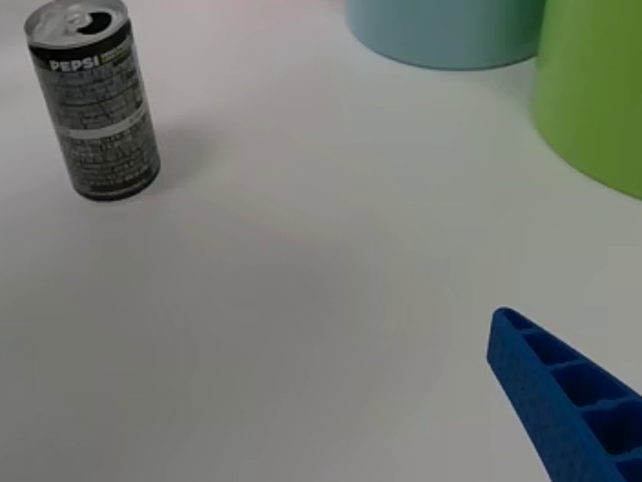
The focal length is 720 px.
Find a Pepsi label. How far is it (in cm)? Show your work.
Position in the image: (93, 97)
Endpoints: (48, 109), (142, 86)
Span in the image = sqrt((142 - 48)^2 + (109 - 86)^2) = 97 px
Actual span: about 4.9 cm
Distance from the camera = focal length * actual span / span in the image = 720 * 4.9 / 97 = 36.4 cm
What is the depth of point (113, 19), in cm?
35.4
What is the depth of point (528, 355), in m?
0.127
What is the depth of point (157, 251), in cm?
36.5
